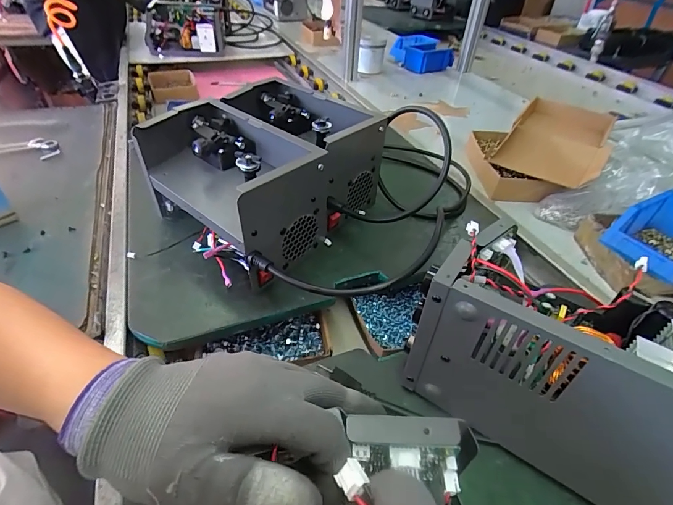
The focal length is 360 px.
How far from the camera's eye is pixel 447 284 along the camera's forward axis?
29.4cm

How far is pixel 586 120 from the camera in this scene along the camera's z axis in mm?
816

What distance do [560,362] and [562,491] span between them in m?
0.153

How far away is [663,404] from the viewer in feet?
0.793

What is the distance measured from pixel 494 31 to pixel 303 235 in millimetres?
2083

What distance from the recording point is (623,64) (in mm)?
1791

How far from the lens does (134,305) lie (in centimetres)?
47.3

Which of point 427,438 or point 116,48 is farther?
point 116,48

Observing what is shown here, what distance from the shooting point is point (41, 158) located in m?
0.729

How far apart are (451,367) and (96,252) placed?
20.40 inches

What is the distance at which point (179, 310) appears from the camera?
18.52 inches

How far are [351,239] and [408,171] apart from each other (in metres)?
0.260

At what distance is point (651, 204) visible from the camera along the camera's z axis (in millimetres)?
542

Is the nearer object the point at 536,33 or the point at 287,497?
the point at 287,497

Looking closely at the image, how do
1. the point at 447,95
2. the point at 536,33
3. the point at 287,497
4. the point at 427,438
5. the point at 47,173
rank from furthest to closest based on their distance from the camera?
the point at 536,33, the point at 447,95, the point at 47,173, the point at 427,438, the point at 287,497

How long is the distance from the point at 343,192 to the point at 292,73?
0.988 metres

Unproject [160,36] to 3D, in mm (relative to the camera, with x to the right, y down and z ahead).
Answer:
(-609, -747, 1250)

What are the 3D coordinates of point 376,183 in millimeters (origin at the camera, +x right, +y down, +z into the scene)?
(69, -120, 630)

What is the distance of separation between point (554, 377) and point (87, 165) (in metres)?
0.845

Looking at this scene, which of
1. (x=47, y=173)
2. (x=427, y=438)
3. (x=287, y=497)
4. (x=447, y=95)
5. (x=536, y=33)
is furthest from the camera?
(x=536, y=33)

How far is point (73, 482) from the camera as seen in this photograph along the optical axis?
404 mm

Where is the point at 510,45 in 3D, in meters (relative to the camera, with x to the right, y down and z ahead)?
(0.913, -1.088, 1.901)

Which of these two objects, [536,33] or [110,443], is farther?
[536,33]
